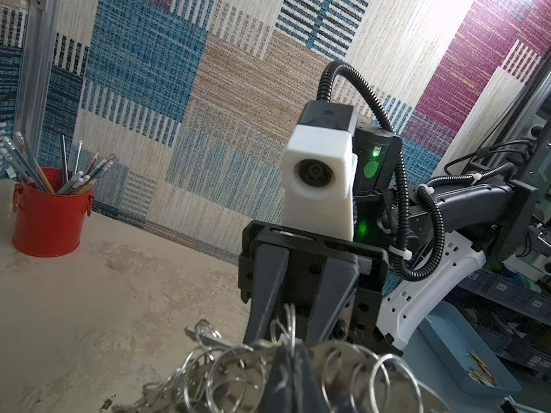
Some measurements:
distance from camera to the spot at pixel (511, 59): 59.2 centimetres
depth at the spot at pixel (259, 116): 63.5 centimetres
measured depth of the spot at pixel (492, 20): 56.3 centimetres
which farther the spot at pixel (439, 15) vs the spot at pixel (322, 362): the spot at pixel (439, 15)
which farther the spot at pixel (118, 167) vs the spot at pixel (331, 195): the spot at pixel (118, 167)
